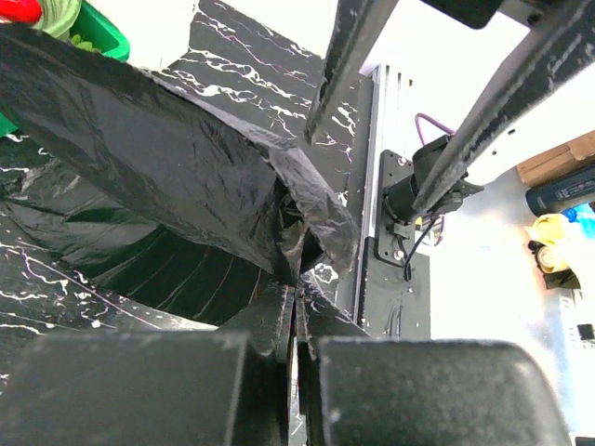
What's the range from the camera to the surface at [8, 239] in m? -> Around 0.330 m.
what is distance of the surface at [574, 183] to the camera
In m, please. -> Around 0.695 m.
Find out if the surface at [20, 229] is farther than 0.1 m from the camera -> Yes.
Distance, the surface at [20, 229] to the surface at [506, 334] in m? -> Around 0.688 m.
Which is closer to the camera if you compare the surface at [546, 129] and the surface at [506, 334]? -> The surface at [546, 129].
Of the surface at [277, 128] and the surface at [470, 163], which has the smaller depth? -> The surface at [470, 163].
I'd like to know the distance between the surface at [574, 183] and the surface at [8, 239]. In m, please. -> Around 0.886 m.
